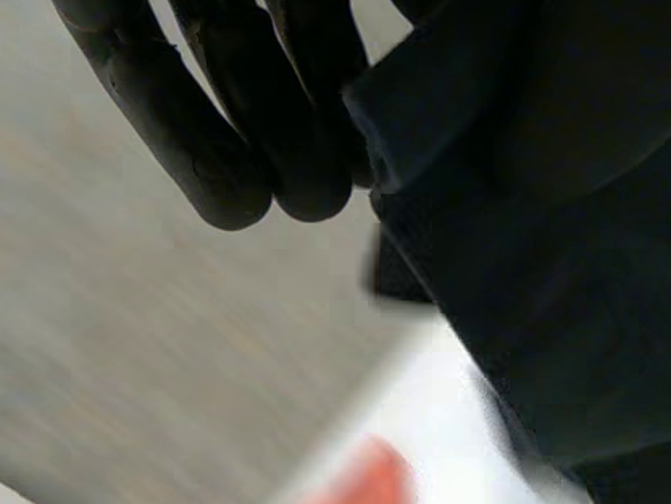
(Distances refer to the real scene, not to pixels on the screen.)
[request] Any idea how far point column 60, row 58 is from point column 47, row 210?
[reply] approx. 0.154 m
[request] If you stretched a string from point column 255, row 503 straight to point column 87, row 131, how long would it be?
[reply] approx. 0.440 m
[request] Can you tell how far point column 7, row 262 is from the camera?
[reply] approx. 0.666 m
